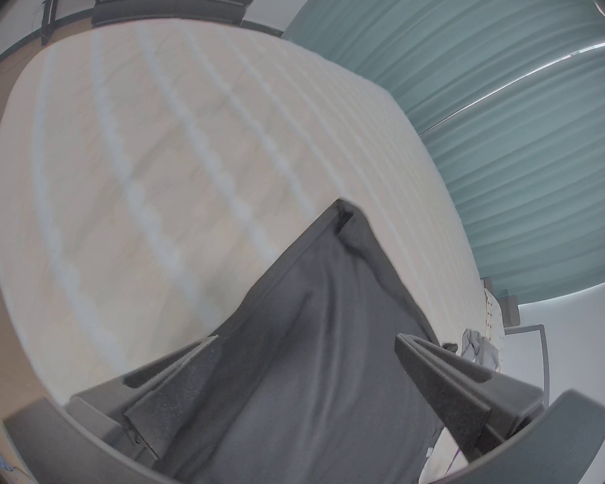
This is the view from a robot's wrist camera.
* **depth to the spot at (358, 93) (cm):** 51.7
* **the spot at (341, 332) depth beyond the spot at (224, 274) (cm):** 4.3
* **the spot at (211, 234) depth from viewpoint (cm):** 15.2
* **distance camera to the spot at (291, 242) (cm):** 19.7
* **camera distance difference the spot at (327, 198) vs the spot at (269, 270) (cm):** 7.7
